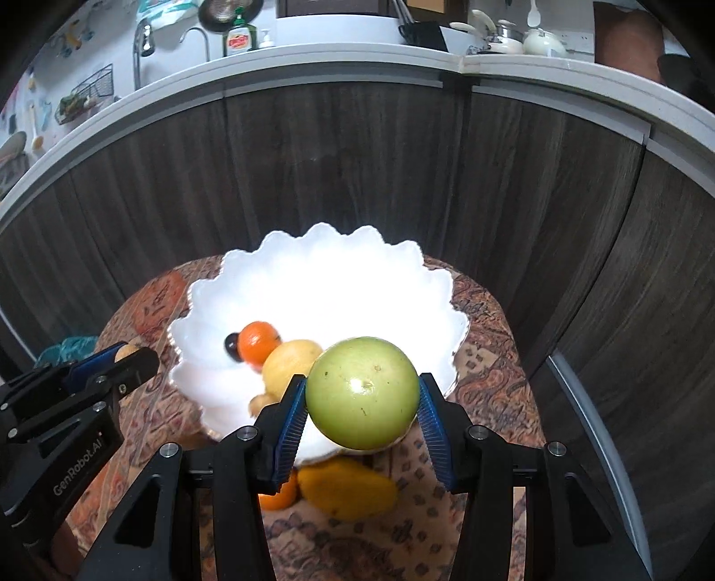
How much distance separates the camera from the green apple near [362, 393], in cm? 9.2cm
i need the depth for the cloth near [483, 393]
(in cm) 24.6cm
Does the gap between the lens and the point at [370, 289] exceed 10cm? Yes
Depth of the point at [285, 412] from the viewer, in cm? 8.6cm
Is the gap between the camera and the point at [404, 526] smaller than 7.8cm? No
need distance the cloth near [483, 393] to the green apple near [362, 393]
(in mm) 203mm
